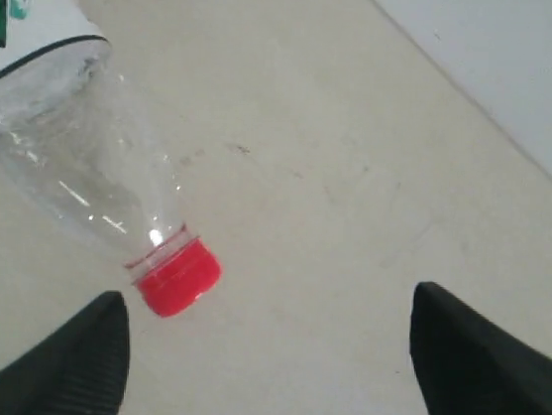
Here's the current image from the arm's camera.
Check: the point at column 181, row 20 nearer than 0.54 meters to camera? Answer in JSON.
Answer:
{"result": true}
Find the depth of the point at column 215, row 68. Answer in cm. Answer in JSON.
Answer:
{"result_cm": 23.6}
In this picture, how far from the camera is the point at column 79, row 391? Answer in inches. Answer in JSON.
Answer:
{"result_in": 3.5}
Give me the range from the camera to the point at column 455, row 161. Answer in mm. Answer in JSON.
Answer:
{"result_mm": 279}
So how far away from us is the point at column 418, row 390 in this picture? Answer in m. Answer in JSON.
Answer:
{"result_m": 0.256}
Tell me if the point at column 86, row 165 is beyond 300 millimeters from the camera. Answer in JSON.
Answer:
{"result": false}
